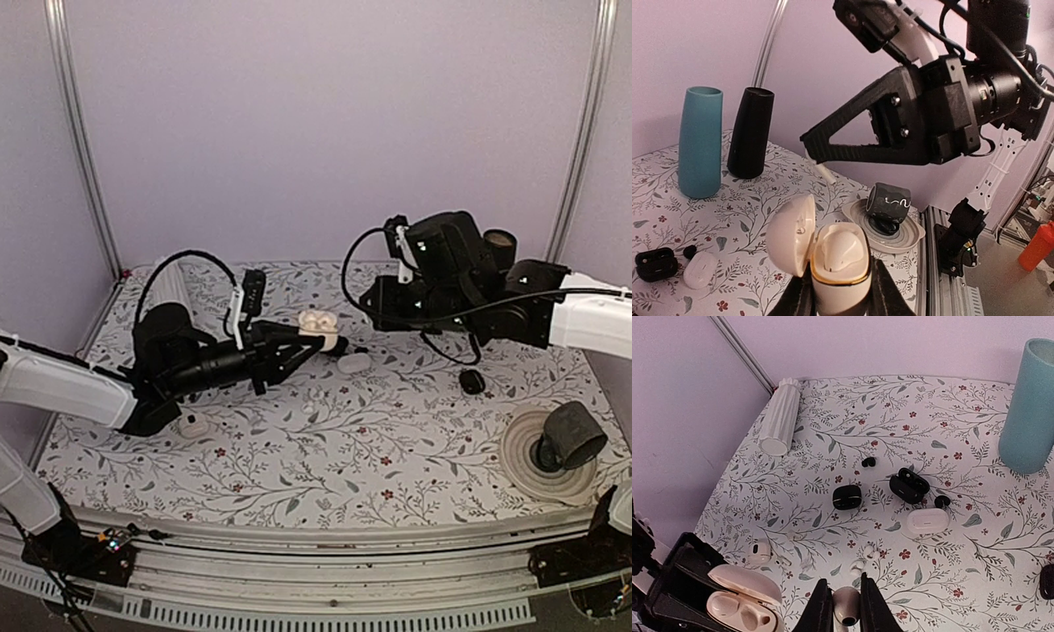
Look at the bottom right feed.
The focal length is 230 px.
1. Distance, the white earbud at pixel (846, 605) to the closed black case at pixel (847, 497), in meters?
0.323 m
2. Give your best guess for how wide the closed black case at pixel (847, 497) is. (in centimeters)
5.3 cm
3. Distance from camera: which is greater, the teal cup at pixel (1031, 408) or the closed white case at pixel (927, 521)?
the closed white case
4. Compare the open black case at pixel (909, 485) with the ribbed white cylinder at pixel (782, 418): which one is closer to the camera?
the open black case
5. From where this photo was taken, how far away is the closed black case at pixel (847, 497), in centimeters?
39.3 cm
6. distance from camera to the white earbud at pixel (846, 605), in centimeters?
7.0 cm
